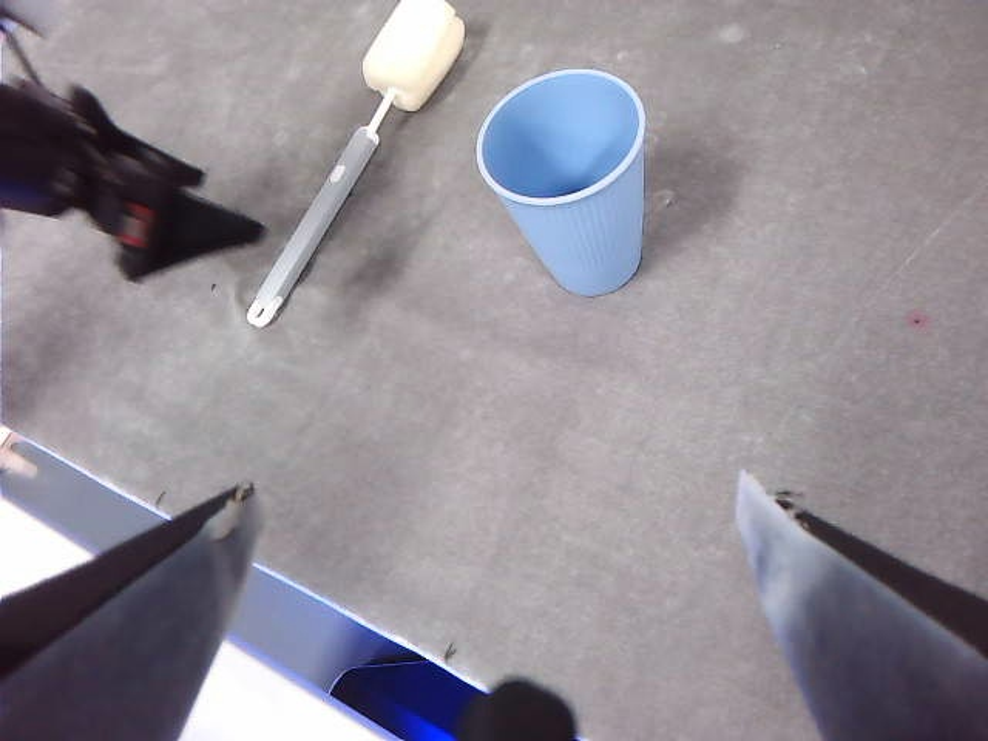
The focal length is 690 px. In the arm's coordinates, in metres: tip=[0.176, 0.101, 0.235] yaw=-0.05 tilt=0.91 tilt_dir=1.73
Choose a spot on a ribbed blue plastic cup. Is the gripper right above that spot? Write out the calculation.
Ribbed blue plastic cup: at (561, 158)
Where the gripper would land: (622, 658)
Gap right in the image ≈ -0.010 m
Gap up in the image ≈ 0.255 m
Image right, in the arm's axes = (cos(yaw), sin(yaw)) = (cos(-0.05), sin(-0.05)) = (0.999, -0.050)
Image up, in the arm's axes = (-sin(yaw), cos(yaw)) = (0.050, 0.999)
Move = gap right * image right + gap up * image up = -0.010 * (0.999, -0.050) + 0.255 * (0.050, 0.999) = (0.003, 0.255) m
Goal = tip + move = (0.176, 0.101) + (0.003, 0.255) = (0.179, 0.356) m
Distance to move = sqrt(0.003^2 + 0.255^2) = 0.255 m
Lined up (within 0.02 m)? 0.255 >= 0.02, so no
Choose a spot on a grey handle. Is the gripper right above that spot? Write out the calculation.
Grey handle: at (355, 158)
Where the gripper would land: (622, 658)
Gap right in the image ≈ -0.166 m
Gap up in the image ≈ 0.338 m
Image right, in the arm's axes = (cos(yaw), sin(yaw)) = (cos(-0.05), sin(-0.05)) = (0.999, -0.050)
Image up, in the arm's axes = (-sin(yaw), cos(yaw)) = (0.050, 0.999)
Move = gap right * image right + gap up * image up = -0.166 * (0.999, -0.050) + 0.338 * (0.050, 0.999) = (-0.149, 0.346) m
Goal = tip + move = (0.176, 0.101) + (-0.149, 0.346) = (0.027, 0.447) m
Distance to move = sqrt((-0.149)^2 + 0.346^2) = 0.377 m
Lined up (within 0.02 m)? 0.377 >= 0.02, so no
